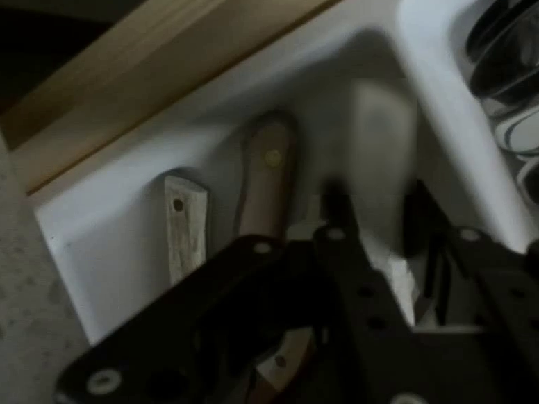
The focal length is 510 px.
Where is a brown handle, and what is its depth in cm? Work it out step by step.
Pixel: (271, 141)
Edges: (244, 173), (292, 177)
Size in the image = √((292 - 244)² + (177 - 173)²) = 48 px
Physical size ≈ 1.9 cm
Distance = focal length × physical size / size in the image = 510 × 1.9 / 48 = 20.2 cm
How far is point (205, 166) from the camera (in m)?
0.210
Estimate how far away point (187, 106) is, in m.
0.175
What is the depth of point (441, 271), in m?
0.128
